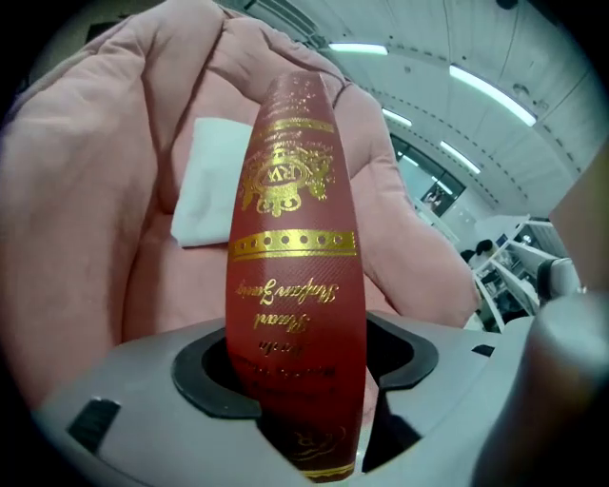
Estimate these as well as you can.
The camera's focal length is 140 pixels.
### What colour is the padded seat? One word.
Pink

### So how far away from us is the surface at column 382, row 292 in this picture?
Maybe 0.253 m.

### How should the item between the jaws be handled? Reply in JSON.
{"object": "red item with gold lettering", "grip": "hold by both sides with gentle, even pressure", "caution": "avoid scraping the gold print"}

### From the camera's viewpoint, is the point at pixel column 295, row 239 closer in than the surface at column 207, row 191? (yes/no)
Yes.

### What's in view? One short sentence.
A red item with gold lettering, a folded white cloth or tissue, a pink padded seat, ceiling lights and some white furniture.

